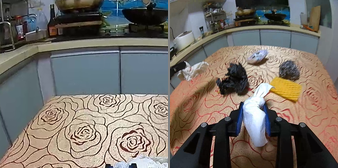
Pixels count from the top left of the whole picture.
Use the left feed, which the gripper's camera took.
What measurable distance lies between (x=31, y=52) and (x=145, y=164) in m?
0.867

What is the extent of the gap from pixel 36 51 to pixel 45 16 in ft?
1.954

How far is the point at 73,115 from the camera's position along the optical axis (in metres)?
0.428

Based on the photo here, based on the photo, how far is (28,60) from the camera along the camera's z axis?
2.979 feet

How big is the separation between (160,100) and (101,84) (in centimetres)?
57.7

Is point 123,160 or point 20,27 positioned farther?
point 20,27

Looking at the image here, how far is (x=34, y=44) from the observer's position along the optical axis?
103.6cm

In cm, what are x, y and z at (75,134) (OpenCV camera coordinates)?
(-1.8, 9.6, 35.6)

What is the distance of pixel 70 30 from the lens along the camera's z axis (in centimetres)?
121.6

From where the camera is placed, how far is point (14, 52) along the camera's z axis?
2.882ft

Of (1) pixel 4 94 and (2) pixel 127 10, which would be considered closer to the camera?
(1) pixel 4 94

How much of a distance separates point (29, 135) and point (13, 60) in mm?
440

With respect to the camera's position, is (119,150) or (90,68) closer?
(119,150)

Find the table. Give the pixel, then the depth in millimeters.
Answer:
(63,141), 337 millimeters

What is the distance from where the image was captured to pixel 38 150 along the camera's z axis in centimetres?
32.0

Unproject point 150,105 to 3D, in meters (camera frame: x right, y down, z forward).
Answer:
(0.162, 0.049, 0.434)

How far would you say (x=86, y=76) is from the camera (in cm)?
101.2

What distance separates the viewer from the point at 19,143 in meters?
0.346
